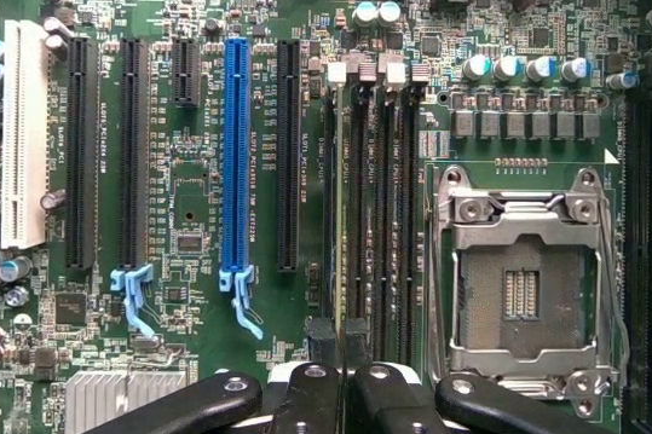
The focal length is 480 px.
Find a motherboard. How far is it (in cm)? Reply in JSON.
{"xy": [196, 206], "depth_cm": 19.3}
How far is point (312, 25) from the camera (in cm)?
19.5
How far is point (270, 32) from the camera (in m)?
0.195
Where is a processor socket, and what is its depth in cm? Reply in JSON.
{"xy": [523, 278], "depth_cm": 19.3}
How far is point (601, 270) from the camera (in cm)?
19.3
